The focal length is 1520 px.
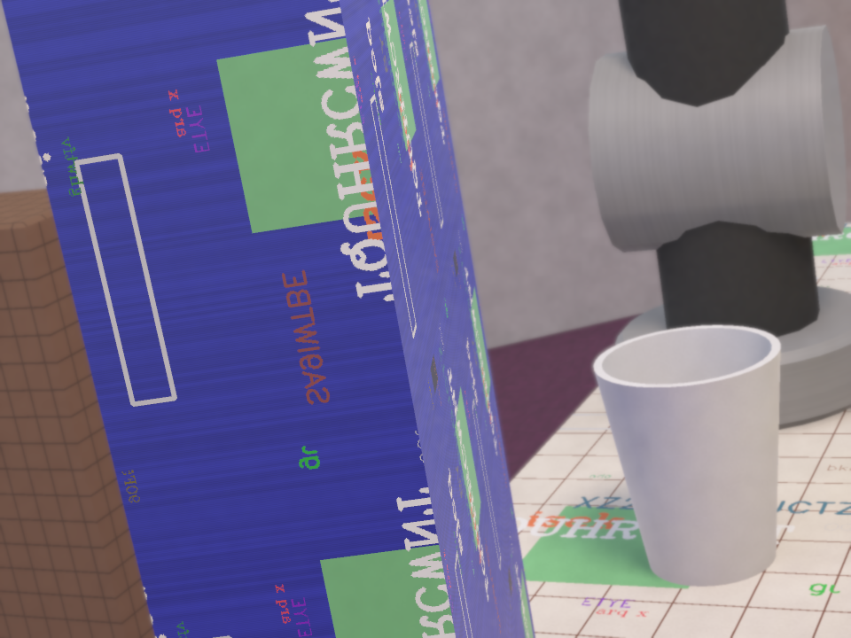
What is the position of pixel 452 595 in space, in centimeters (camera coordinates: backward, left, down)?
(-28.7, -0.5, 5.3)

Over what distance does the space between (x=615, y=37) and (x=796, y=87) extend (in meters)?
2.595

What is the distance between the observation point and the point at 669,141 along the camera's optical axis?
0.654 m

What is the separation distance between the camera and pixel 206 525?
0.919ft

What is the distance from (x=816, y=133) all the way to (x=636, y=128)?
0.076 metres

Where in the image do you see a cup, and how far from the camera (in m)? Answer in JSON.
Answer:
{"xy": [698, 447], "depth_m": 0.517}

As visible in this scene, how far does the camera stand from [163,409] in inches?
10.79

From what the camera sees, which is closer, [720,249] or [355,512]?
[355,512]

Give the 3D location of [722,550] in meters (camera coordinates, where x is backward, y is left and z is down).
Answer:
(-0.532, -0.104, 0.081)

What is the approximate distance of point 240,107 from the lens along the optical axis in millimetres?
258

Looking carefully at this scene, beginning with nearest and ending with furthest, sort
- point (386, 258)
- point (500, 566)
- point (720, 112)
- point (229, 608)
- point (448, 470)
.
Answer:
point (386, 258)
point (229, 608)
point (448, 470)
point (500, 566)
point (720, 112)

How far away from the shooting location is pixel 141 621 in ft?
4.483

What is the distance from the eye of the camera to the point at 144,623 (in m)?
1.370

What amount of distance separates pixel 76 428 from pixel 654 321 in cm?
70.0

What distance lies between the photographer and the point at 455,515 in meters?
0.312

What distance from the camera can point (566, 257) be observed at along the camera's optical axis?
3261mm

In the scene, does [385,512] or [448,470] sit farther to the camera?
[448,470]

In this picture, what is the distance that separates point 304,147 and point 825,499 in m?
0.390
